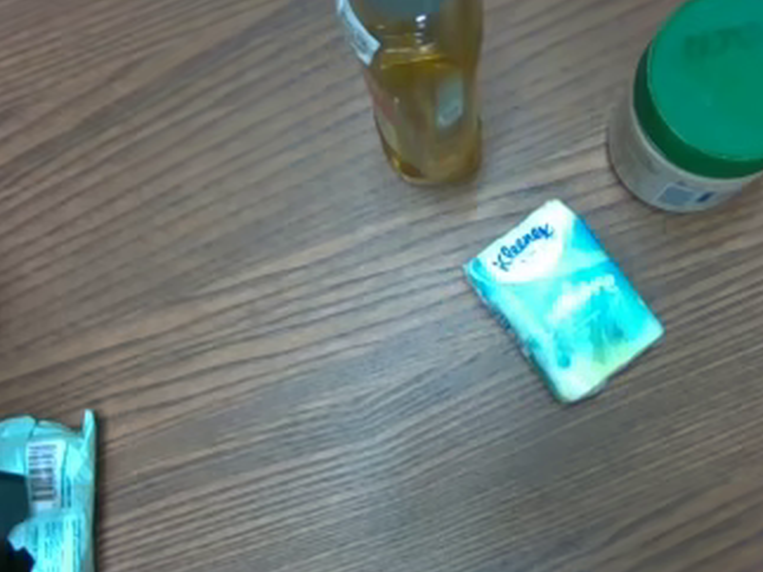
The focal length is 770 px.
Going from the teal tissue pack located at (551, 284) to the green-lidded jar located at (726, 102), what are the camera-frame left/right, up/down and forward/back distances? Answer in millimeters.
right 54mm, up 63mm and back 52mm

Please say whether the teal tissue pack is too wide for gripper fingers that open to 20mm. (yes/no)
yes

